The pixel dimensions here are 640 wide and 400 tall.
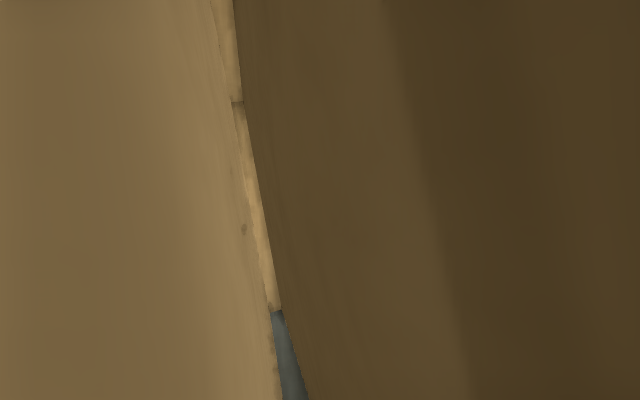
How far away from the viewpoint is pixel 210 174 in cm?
24.2

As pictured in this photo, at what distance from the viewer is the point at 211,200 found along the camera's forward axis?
219mm

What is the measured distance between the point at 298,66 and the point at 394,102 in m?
0.34

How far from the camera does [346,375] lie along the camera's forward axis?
1.782 ft

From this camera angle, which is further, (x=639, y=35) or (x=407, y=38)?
(x=407, y=38)

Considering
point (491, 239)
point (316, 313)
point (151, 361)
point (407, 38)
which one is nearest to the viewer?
point (151, 361)

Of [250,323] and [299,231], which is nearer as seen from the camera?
[250,323]

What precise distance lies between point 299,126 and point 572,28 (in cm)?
49.1

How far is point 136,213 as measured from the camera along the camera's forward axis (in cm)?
7.5

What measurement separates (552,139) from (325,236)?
42.1cm

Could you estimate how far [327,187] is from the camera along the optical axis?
0.43 m

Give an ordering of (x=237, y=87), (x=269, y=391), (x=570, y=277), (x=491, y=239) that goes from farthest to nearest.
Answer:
(x=237, y=87) → (x=269, y=391) → (x=491, y=239) → (x=570, y=277)

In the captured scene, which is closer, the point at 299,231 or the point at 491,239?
the point at 491,239

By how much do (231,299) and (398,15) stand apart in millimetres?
285

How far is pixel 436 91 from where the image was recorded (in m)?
0.17

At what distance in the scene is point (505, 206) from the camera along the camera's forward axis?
13.5 centimetres

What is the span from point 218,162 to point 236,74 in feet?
9.85

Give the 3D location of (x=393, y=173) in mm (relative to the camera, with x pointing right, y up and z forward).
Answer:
(72, 26, 232)

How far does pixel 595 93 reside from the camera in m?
0.09

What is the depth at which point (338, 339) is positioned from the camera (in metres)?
0.56

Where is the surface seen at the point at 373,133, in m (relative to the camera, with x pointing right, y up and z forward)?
(0.057, 0.071, 0.254)

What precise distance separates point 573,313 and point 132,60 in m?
0.22

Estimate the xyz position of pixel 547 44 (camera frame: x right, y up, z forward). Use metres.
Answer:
(0.100, 0.068, 0.105)
